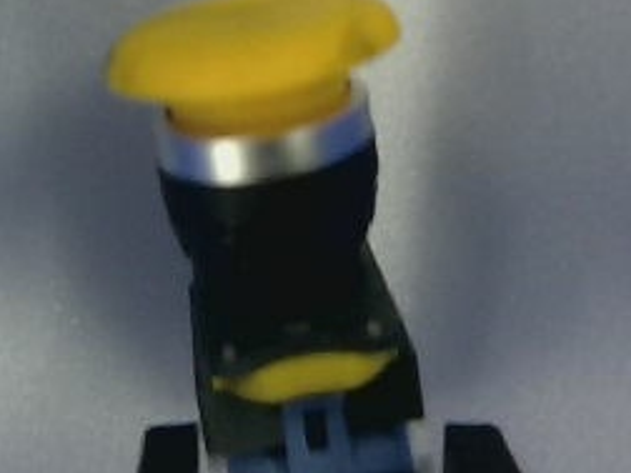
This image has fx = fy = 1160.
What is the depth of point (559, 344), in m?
0.199
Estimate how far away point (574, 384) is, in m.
0.201
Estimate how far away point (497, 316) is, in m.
0.197
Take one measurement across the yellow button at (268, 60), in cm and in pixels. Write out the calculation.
Actual size ≈ 4.3 cm
Edges: (112, 87), (396, 39)
Size in the image = sqrt((396 - 112)^2 + (87 - 39)^2) = 288 px
